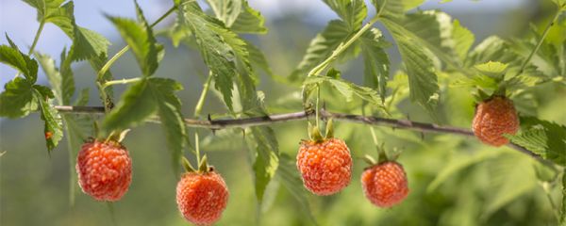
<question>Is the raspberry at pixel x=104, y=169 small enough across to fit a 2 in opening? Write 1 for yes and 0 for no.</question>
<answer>1</answer>
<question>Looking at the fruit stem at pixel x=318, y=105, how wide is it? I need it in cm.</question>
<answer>around 0.1 cm</answer>
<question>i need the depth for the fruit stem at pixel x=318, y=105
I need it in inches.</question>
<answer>around 11.7 in</answer>
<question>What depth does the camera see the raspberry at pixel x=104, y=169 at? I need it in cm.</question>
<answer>around 27.4 cm</answer>
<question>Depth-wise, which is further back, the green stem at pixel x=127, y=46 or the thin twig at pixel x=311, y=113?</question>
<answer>the thin twig</answer>
